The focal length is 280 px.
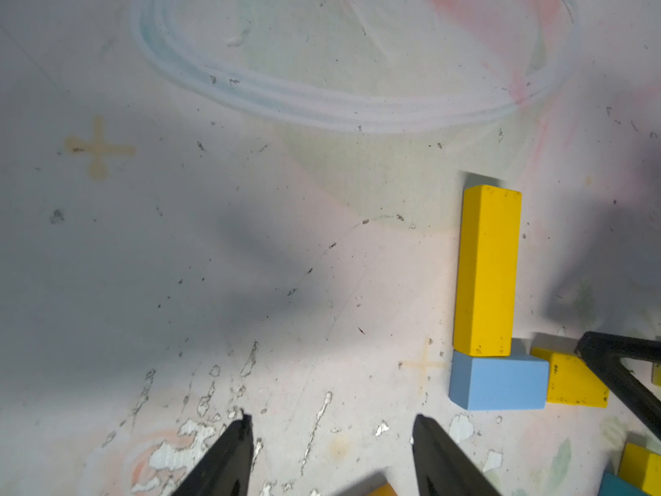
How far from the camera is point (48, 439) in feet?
0.354

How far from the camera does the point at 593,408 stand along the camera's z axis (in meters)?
0.197

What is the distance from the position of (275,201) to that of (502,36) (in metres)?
0.173

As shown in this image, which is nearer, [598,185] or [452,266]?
[452,266]

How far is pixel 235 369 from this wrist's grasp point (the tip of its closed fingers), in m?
0.058

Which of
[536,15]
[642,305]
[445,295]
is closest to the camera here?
[445,295]

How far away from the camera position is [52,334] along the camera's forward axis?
110 millimetres

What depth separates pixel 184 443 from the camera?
0.398ft

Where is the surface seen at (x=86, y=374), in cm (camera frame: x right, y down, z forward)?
(-10.0, 4.9, 11.2)

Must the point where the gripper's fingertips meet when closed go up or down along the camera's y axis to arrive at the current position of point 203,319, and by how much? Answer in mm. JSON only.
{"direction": "up", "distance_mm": 25}

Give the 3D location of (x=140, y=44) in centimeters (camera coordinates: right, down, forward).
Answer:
(-8.0, -7.9, 12.2)

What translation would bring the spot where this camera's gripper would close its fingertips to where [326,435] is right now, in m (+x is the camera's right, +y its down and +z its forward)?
(-0.003, 0.036, 0.047)

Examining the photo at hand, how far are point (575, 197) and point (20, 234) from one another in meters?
0.304

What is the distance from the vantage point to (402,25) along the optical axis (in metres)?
0.158

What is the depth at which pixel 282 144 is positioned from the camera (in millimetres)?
138

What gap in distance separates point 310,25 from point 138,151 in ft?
0.323

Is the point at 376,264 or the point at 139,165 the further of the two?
the point at 376,264

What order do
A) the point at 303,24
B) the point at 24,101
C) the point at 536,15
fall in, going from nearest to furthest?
1. the point at 24,101
2. the point at 303,24
3. the point at 536,15

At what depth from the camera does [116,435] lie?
0.114 metres

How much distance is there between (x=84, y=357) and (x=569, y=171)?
0.292 meters

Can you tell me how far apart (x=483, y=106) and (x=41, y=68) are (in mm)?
214

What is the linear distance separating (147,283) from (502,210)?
18.3 cm

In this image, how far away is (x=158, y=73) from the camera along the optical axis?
0.123m

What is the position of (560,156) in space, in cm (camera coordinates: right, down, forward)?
(15.7, -5.8, 19.1)

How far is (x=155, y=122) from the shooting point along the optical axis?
123 mm

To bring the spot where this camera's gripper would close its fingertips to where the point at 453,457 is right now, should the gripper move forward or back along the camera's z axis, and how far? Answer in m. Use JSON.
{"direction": "back", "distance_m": 0.024}
